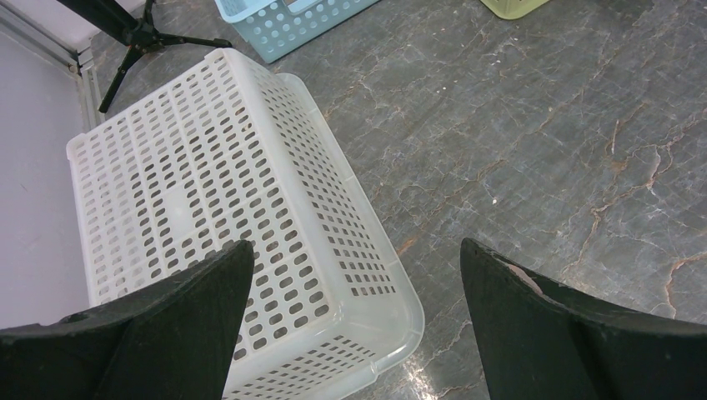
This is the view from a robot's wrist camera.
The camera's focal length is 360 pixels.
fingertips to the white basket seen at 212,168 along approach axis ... 5 inches
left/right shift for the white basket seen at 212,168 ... Left: 5 inches
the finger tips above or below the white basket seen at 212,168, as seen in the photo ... Below
